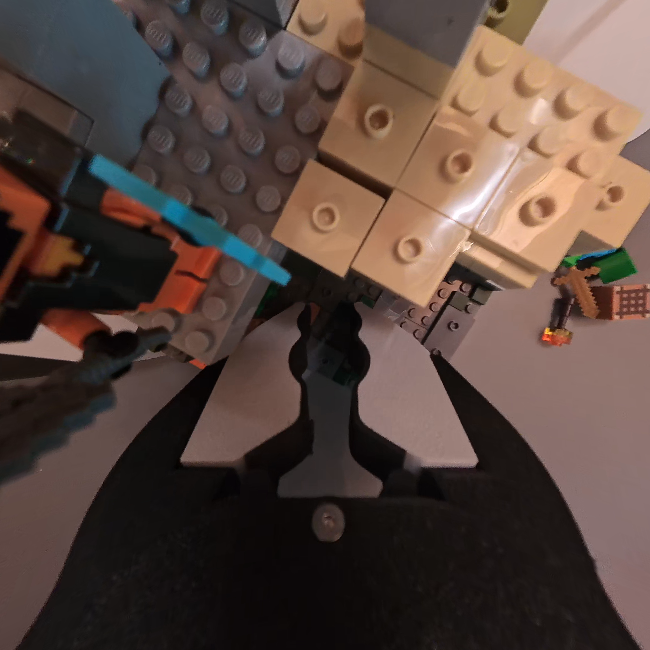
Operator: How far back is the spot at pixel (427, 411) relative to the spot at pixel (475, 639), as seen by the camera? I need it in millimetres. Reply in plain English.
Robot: It's 37 mm deeper.
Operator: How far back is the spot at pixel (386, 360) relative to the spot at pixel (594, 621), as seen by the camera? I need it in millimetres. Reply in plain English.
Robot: It's 50 mm deeper.
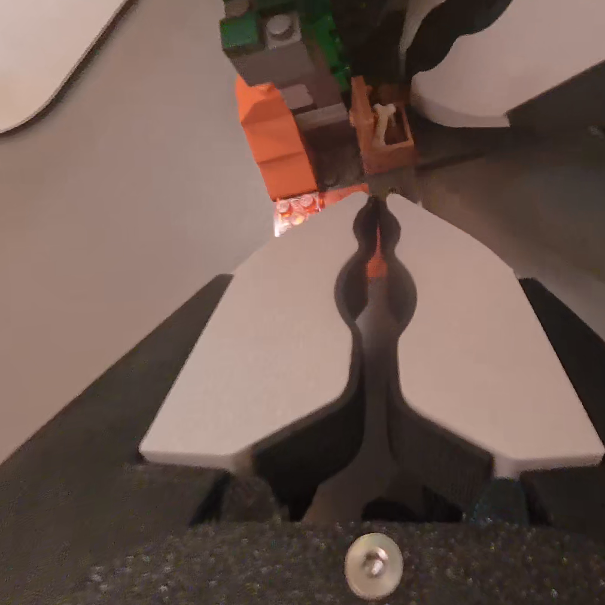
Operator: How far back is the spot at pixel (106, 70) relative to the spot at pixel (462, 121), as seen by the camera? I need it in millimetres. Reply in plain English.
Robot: It's 84 mm deeper.
